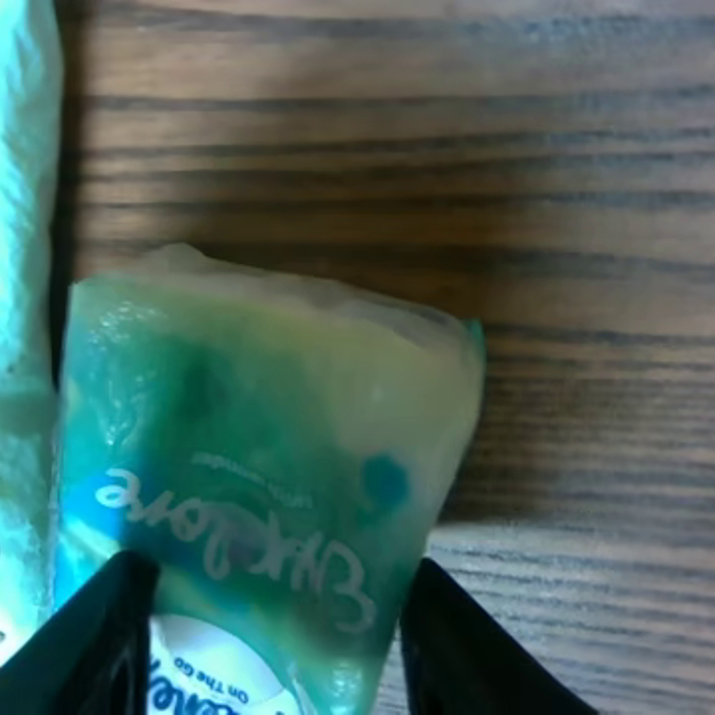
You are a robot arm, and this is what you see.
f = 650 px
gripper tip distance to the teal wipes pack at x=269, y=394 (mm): 34
